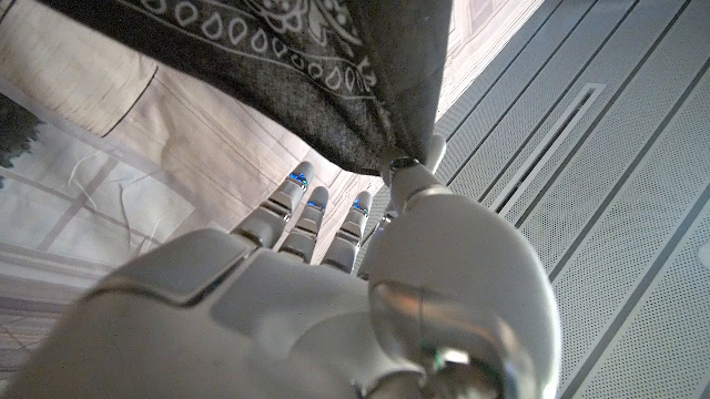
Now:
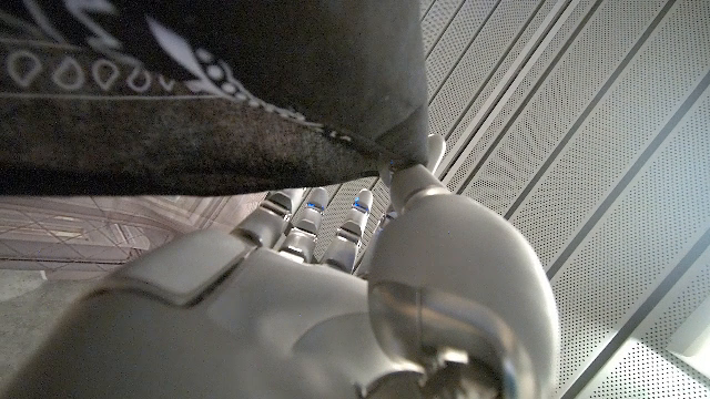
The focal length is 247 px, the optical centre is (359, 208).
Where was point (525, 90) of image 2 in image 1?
[525, 204]
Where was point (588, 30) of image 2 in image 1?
[575, 163]
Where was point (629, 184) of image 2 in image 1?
[634, 311]
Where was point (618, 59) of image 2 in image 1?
[605, 191]
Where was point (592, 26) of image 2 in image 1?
[579, 160]
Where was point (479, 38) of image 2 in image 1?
[481, 152]
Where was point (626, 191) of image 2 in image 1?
[632, 318]
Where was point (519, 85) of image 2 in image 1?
[519, 199]
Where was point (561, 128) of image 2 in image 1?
[562, 245]
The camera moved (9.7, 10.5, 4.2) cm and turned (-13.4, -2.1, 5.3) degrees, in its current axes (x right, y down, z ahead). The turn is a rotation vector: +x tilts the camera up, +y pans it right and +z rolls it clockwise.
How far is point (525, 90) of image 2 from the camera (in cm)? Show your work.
In image 1: (525, 204)
Lens distortion: small, but non-square pixels can throw off triangulation
Depth by eye ≈ 100.4 cm
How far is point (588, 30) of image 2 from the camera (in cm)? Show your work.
In image 1: (575, 163)
Lens distortion: small, but non-square pixels can throw off triangulation
Depth by eye ≈ 93.3 cm
